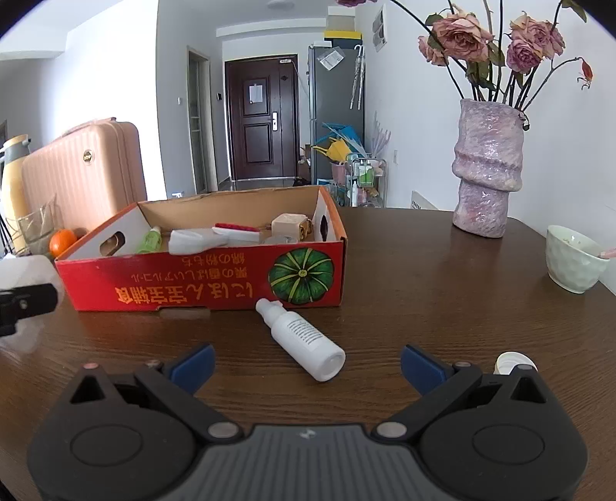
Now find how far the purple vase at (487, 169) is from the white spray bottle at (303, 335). The actual distance between the white spray bottle and the purple vase is close to 16.0 inches.
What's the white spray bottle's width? The white spray bottle is roughly 1.1 inches across.
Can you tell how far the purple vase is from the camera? In camera coordinates, the purple vase has a depth of 14.9 inches.
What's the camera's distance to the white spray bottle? Measured from the camera, the white spray bottle is 8.1 inches away.
